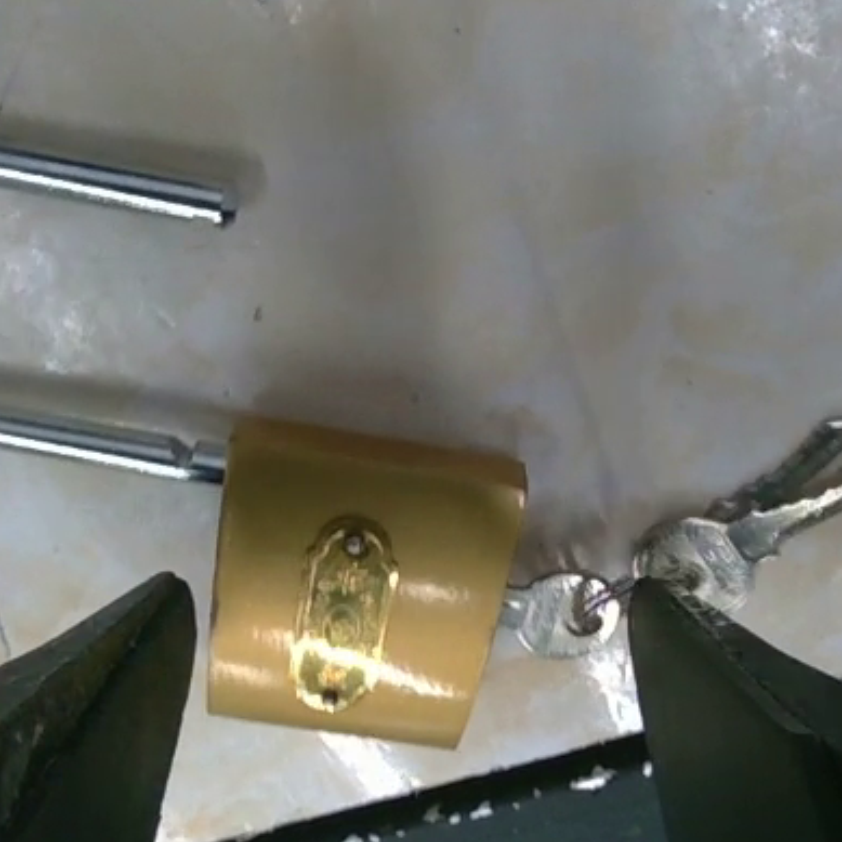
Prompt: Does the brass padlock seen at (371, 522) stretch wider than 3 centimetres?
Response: yes

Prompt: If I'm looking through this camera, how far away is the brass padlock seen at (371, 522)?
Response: It's about 5.6 inches away.

